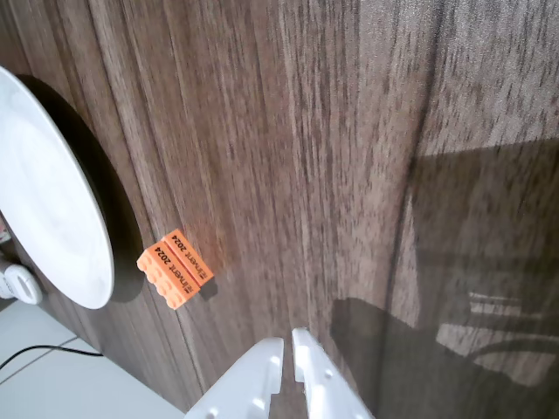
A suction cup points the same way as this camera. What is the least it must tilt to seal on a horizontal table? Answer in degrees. 40 degrees
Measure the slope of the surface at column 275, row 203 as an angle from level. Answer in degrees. 0 degrees
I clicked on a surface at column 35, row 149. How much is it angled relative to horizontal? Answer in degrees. 4 degrees
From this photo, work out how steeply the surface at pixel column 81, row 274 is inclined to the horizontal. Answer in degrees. 22 degrees
